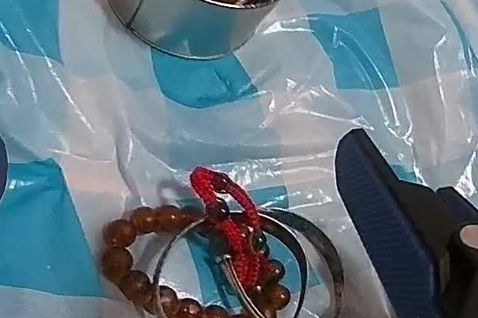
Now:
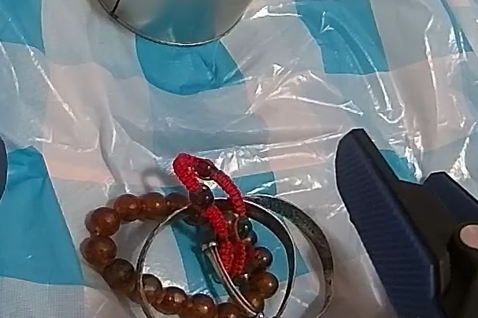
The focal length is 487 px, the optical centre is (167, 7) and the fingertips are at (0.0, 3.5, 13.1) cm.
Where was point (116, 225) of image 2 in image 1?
[132, 237]
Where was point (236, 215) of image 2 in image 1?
[251, 229]
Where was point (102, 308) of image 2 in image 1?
out of view
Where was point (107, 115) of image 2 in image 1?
[124, 127]
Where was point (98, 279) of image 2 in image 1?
[115, 291]
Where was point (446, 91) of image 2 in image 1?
[455, 107]
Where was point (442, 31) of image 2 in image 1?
[452, 48]
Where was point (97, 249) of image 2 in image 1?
[114, 261]
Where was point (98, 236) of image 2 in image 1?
[115, 248]
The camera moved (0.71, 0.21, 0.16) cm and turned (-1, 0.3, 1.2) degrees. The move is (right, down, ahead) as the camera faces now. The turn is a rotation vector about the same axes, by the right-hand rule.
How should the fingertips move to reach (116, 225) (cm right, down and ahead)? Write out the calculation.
In image 1: (132, 237)
Lens distortion: too large to triangulate
Estimated depth ≈ 17.4 cm
Right of the camera ≈ -2.0 cm
Down from the camera ≈ 8.4 cm
From the fingertips = (right, down, depth) - fingertips = (-2.0, 8.4, 17.4) - (0.0, 3.5, 13.1) = (-2.0, 4.9, 4.3) cm
Is that point where the fingertips would close? no
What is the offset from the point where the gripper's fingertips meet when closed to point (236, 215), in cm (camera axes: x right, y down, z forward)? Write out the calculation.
In image 1: (251, 229)
Lens distortion: too large to triangulate
Estimated depth ≈ 18.2 cm
Right of the camera ≈ 2.8 cm
Down from the camera ≈ 8.4 cm
From the fingertips = (right, down, depth) - fingertips = (2.8, 8.4, 18.2) - (0.0, 3.5, 13.1) = (2.8, 4.9, 5.1) cm
Is that point where the fingertips would close? no
